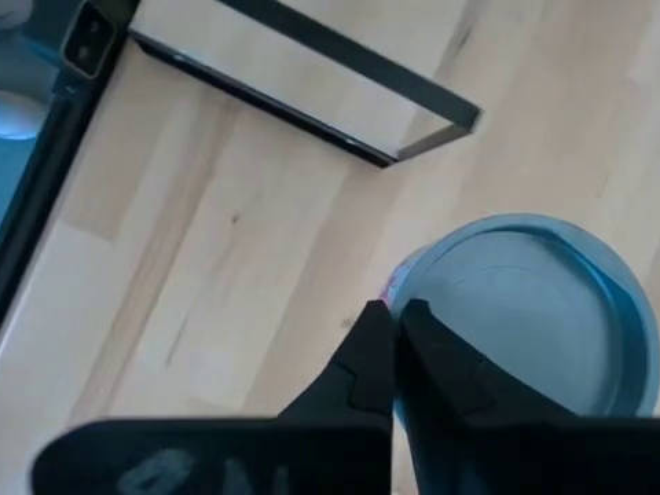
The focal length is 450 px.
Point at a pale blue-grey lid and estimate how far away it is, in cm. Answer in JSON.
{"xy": [523, 281], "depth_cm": 11.6}
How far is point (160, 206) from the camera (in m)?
0.342
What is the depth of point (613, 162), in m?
0.386
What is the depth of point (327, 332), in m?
0.366
